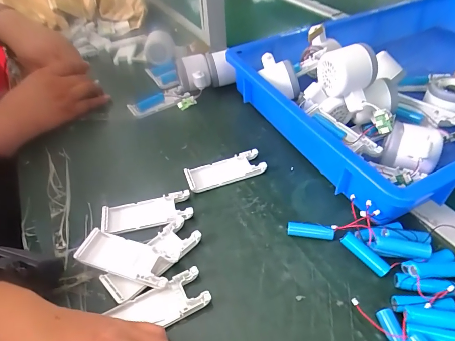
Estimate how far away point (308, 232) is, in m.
0.334
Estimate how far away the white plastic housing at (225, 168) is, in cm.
41.7
